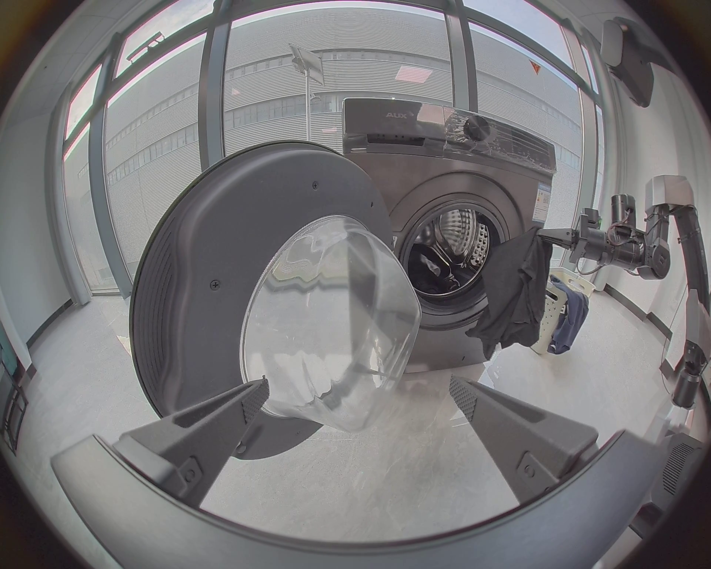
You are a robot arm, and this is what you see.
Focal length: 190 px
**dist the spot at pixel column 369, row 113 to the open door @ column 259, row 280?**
My estimate is 38.2 centimeters.

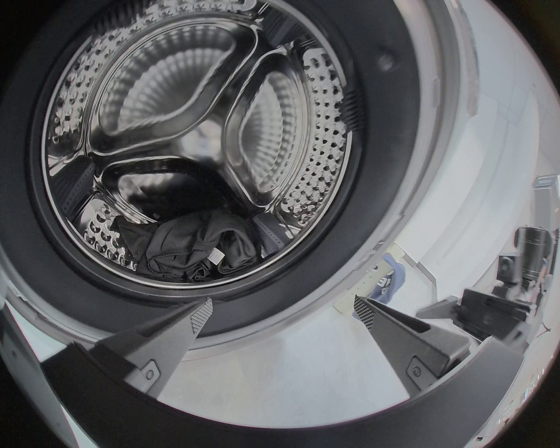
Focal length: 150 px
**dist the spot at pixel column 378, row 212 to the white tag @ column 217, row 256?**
My estimate is 21.6 centimeters.

